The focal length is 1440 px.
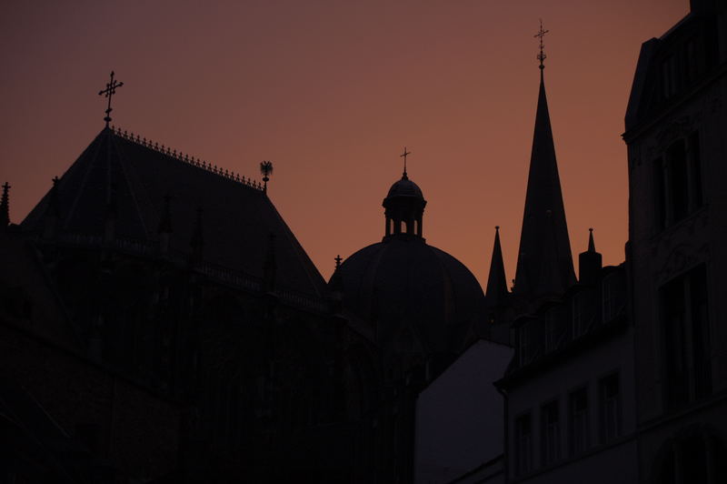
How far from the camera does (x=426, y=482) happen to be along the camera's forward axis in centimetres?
5444

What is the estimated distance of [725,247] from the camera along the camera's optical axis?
94.9 feet

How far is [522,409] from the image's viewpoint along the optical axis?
39188mm

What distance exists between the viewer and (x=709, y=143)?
30.1 metres

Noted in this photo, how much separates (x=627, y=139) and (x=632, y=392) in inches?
235

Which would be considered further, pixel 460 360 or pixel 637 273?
pixel 460 360

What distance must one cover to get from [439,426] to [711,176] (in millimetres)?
27346

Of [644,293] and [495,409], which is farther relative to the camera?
[495,409]

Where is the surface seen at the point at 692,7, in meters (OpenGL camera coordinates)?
(7.50, 5.33, -32.69)

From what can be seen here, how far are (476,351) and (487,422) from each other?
310 centimetres

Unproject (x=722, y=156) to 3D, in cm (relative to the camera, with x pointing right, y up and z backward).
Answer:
(739, 175, -2952)

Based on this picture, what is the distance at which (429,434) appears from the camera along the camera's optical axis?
182ft

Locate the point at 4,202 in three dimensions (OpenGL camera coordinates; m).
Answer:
(-16.65, 1.83, -66.50)

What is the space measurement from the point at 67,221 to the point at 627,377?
48784mm

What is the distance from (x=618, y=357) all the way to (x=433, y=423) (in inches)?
894

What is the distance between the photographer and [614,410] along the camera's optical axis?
33.5m

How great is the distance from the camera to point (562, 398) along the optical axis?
120 feet

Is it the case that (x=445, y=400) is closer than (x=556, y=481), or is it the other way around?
(x=556, y=481)

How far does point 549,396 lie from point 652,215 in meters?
7.21

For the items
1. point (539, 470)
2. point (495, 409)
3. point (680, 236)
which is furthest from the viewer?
point (495, 409)

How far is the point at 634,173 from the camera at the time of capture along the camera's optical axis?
33.5 meters

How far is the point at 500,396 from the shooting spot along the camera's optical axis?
2121 inches

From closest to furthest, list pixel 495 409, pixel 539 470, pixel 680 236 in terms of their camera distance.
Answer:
pixel 680 236 < pixel 539 470 < pixel 495 409
